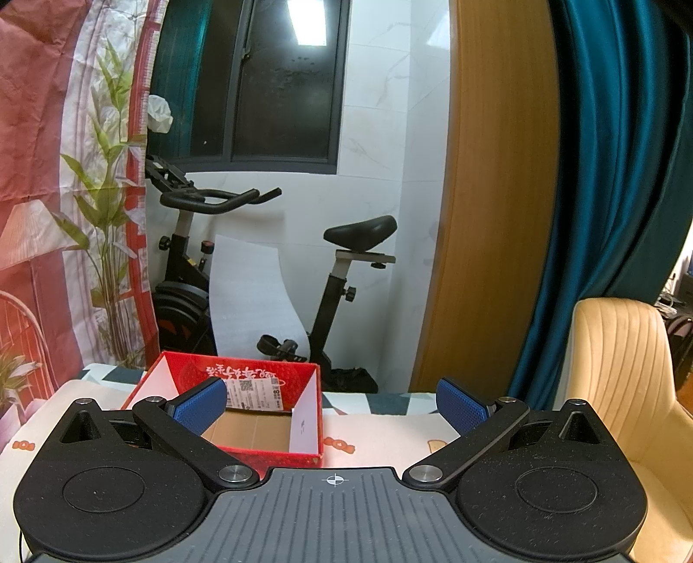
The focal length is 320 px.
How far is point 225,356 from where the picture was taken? approx. 102 centimeters
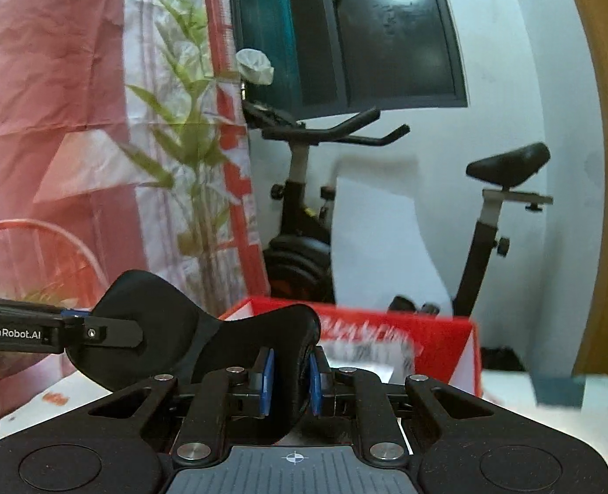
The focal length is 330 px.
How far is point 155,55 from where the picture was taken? approx. 60 centimeters
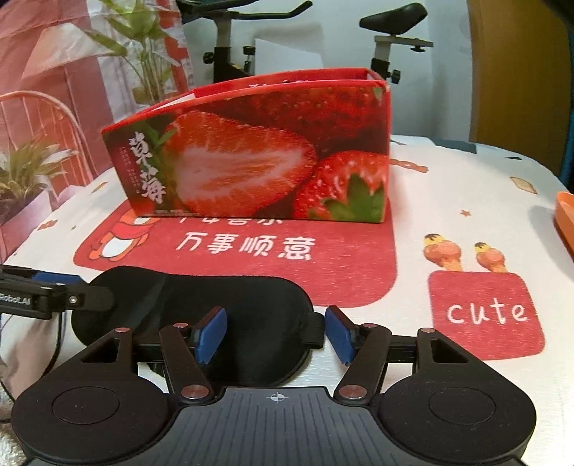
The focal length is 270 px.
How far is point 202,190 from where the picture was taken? approx. 26 centimeters
